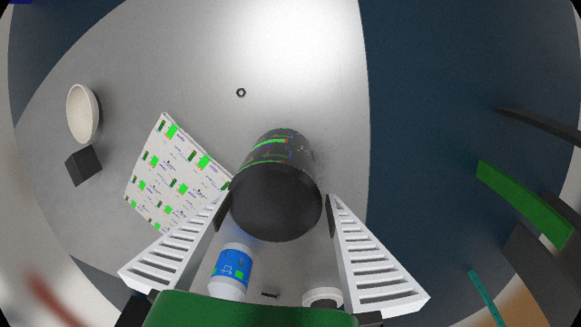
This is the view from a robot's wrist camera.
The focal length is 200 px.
Camera-to-book located at (x=173, y=176) range?
25.3 cm
What's the camera's distance to the nut located at (x=239, y=94)?
21.5 cm
Report the depth value at the can located at (x=277, y=188).
13.7 cm
How far does the camera sit from the block located at (x=83, y=164)?
22.2 cm
Estimate the distance between the camera and the point at (x=363, y=56).
19.5 cm
